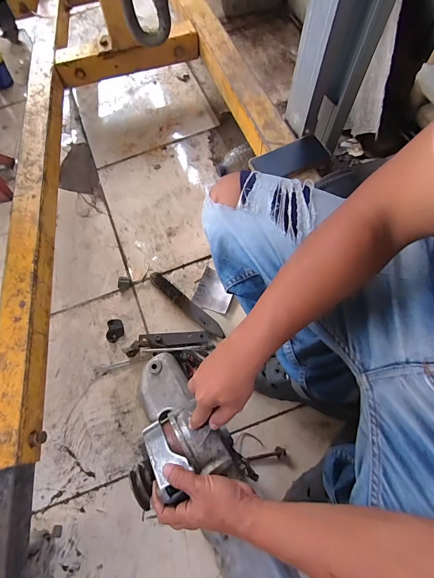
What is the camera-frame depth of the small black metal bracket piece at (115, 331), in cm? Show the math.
Edge pixels: (114, 318), (114, 343)
Physical size parallel to the image plane: about 5.9 cm
Size in pixels = 343 - 318 = 25 px
Focal length: about 330 px
Depth = focal length * physical size / size in pixels = 330 * 5.9 / 25 = 77.9 cm
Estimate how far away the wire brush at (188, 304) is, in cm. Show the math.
Edge pixels: (150, 274), (223, 337)
Physical size parallel to the image plane: about 23.0 cm
Size in pixels = sqrt((223 - 150)^2 + (337 - 274)^2) = 96 px
Depth = focal length * physical size / size in pixels = 330 * 23.0 / 96 = 79.1 cm
